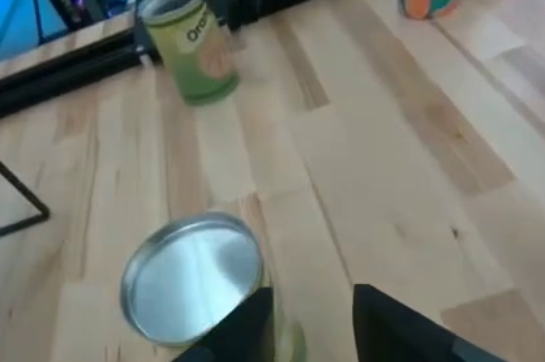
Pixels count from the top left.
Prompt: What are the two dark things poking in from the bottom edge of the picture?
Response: The gripper's fingers

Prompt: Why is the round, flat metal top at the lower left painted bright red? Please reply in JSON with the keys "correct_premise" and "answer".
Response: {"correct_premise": false, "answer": "The round metal top isn't red; it is plain shiny silver."}

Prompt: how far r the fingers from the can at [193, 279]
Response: ~88 mm.

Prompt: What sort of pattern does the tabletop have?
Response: It has wood grain in strips of lighter and darker brown, with a few small dark knots.

